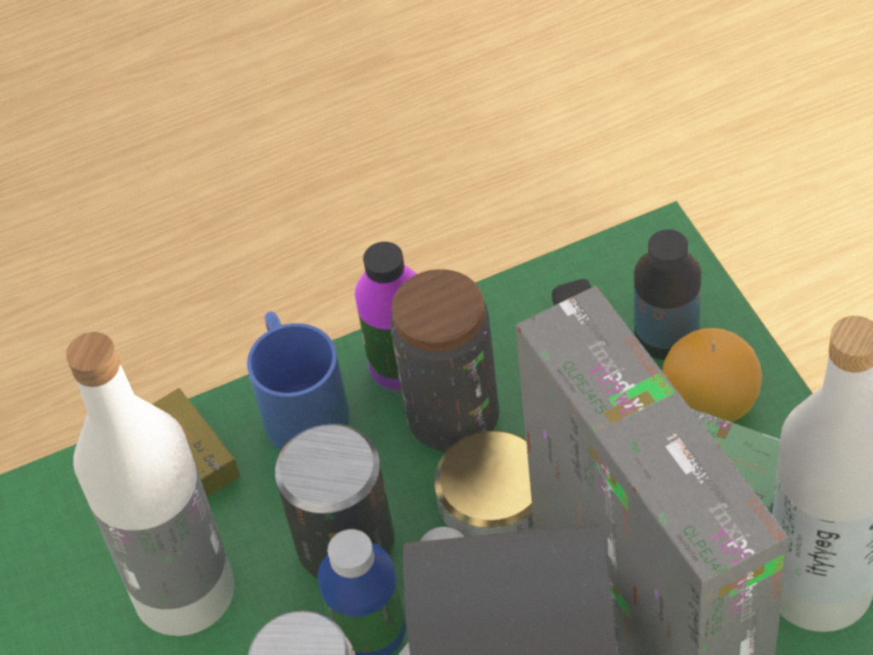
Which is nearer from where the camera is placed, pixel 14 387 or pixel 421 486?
pixel 421 486

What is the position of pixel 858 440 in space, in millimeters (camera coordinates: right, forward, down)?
(261, 1187, 70)

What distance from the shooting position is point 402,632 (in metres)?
1.374

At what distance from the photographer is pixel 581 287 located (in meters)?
1.528

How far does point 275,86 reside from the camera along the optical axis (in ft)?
8.519

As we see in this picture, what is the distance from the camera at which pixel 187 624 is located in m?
1.386

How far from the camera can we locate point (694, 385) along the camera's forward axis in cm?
141.9

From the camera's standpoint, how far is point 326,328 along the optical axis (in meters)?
2.342

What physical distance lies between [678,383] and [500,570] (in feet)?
1.500

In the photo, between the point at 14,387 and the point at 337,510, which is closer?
the point at 337,510

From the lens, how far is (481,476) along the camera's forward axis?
1.416 m

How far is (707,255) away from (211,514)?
0.479 m

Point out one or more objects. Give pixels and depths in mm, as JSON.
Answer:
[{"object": "jar", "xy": [444, 357], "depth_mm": 1370}, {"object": "box", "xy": [645, 489], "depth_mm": 1112}]

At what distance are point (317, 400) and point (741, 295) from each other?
35.9 centimetres

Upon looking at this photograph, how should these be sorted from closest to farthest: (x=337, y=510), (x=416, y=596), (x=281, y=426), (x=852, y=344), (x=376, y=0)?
1. (x=416, y=596)
2. (x=852, y=344)
3. (x=337, y=510)
4. (x=281, y=426)
5. (x=376, y=0)

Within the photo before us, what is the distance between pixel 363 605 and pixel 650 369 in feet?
0.931

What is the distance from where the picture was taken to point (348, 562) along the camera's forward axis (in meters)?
1.290

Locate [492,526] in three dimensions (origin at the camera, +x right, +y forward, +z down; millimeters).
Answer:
(41, 1393, 145)
